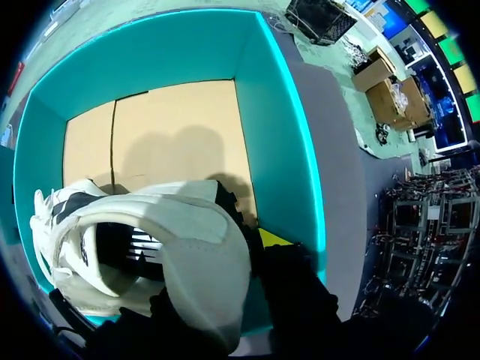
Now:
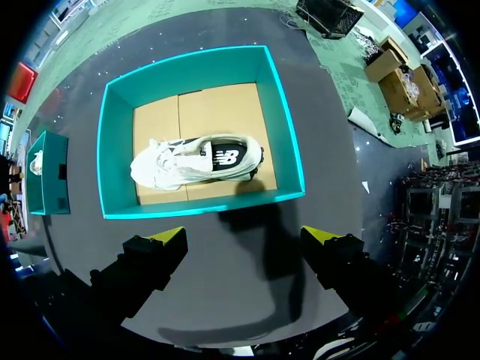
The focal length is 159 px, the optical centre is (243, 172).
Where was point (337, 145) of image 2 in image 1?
[347, 177]
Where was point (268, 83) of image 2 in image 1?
[258, 73]
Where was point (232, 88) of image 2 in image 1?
[195, 87]
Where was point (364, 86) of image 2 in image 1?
[351, 95]
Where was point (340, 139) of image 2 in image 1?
[351, 168]
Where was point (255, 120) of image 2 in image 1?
[230, 141]
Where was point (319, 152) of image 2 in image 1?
[325, 190]
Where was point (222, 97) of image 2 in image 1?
[178, 100]
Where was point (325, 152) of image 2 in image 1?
[332, 189]
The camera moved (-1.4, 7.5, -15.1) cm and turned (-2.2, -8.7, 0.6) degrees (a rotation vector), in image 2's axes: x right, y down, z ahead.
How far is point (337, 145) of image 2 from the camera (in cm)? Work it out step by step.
Same point in image 1: (347, 177)
Lens distortion: too large to triangulate
Estimated depth ≈ 39.4 cm
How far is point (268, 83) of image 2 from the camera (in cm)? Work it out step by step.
Same point in image 1: (258, 73)
Lens distortion: too large to triangulate
Estimated depth ≈ 28.5 cm
